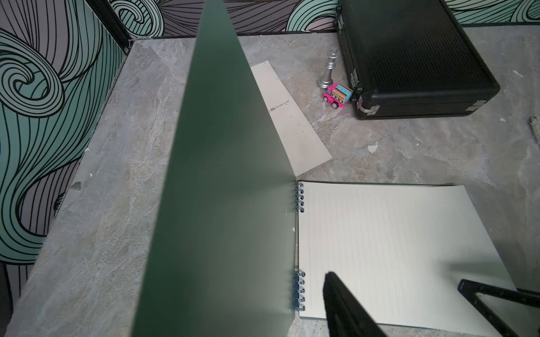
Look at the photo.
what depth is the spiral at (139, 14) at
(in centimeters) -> 48.8 centimeters
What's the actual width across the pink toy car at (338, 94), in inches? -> 1.8 inches
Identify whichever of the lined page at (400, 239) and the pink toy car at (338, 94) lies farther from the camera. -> the pink toy car
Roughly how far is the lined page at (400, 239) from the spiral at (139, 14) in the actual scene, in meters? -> 0.739 meters
